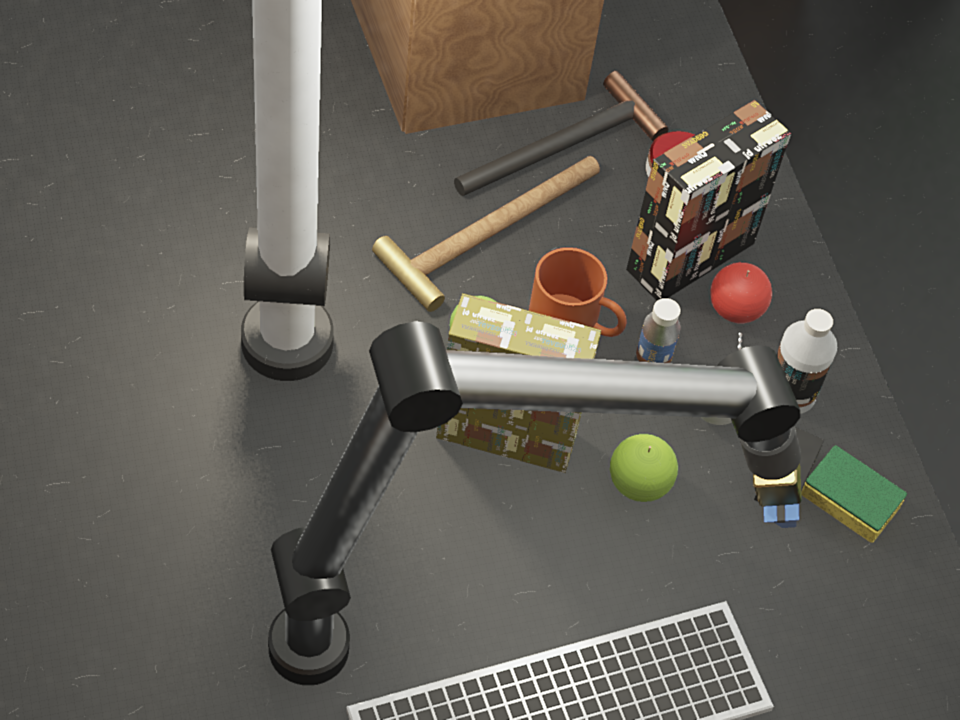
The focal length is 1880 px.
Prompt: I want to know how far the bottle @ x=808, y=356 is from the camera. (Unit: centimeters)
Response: 214

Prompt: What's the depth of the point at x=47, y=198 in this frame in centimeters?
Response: 232

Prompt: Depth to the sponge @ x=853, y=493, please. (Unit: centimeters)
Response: 214

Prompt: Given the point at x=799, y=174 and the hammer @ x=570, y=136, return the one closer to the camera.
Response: hammer @ x=570, y=136

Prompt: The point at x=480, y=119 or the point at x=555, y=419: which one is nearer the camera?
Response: point at x=555, y=419

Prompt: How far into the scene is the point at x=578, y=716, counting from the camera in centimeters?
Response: 197

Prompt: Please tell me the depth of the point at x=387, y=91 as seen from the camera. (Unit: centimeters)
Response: 246

